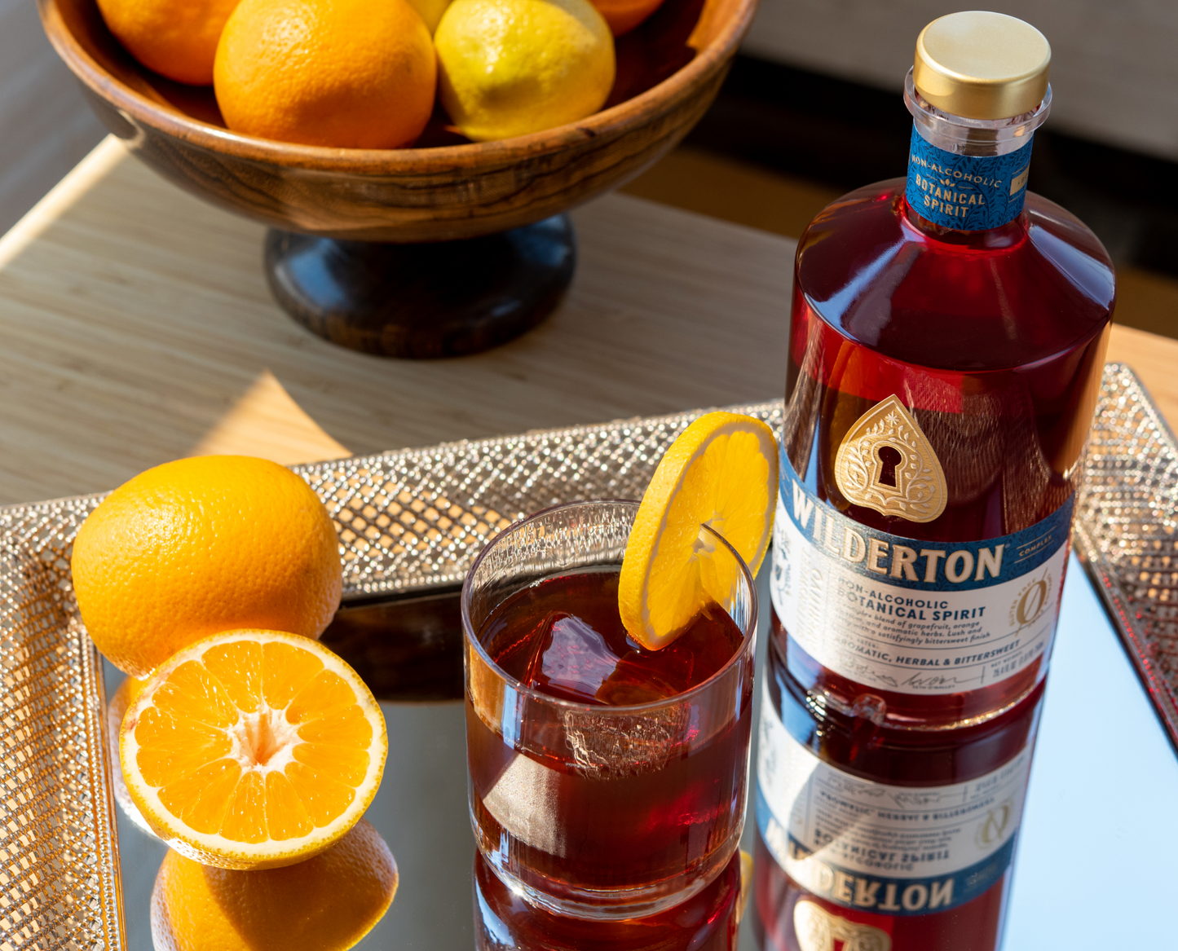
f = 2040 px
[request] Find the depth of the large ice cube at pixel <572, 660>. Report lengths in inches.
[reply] Maybe 23.8 in.
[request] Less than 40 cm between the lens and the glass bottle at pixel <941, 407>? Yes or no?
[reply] No
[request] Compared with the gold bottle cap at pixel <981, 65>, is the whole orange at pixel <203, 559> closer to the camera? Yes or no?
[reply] No
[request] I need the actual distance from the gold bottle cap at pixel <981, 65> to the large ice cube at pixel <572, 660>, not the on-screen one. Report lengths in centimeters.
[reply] It's about 20.7 cm.
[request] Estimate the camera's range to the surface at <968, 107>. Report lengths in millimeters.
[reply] 543 mm or so.
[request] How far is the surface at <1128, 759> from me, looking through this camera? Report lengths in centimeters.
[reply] Estimated at 66.9 cm.
